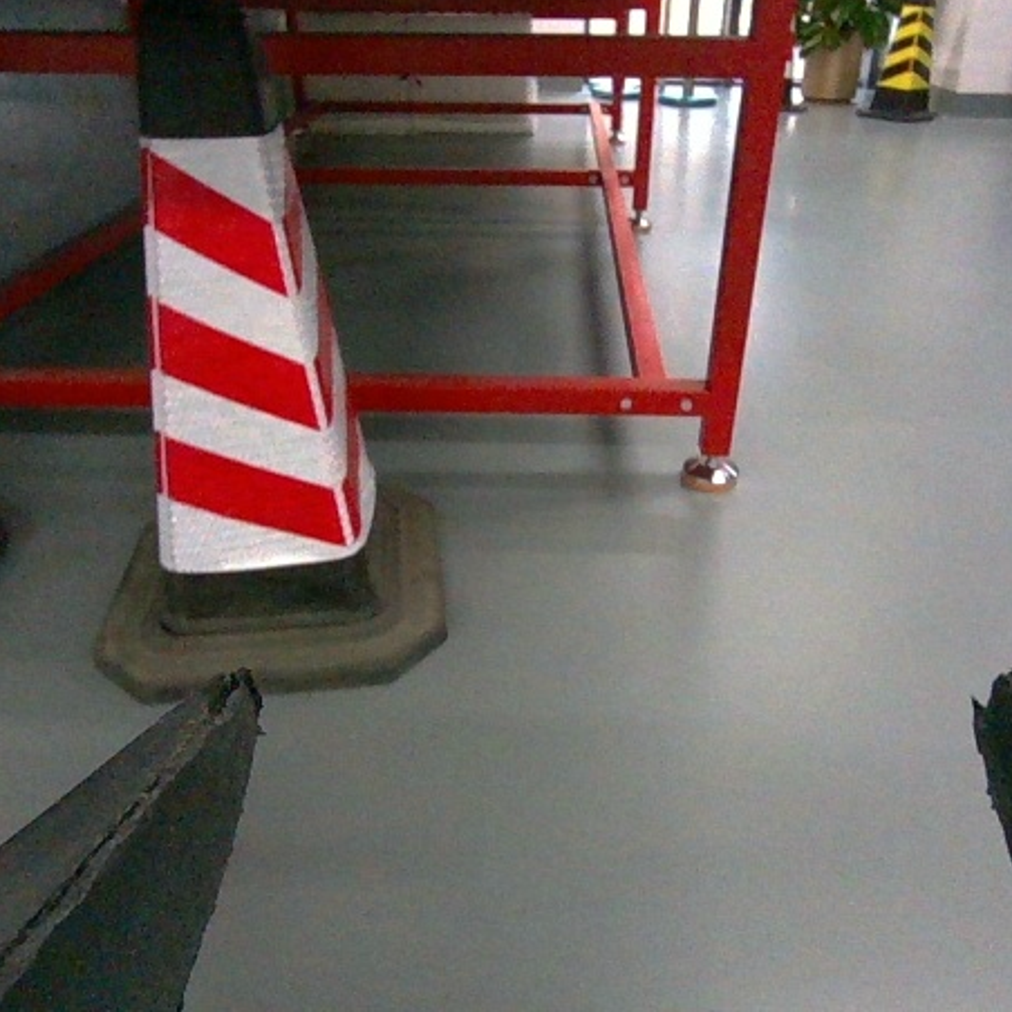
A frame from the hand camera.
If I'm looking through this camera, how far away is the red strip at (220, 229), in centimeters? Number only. 78.7
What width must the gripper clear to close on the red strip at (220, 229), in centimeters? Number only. 5.1
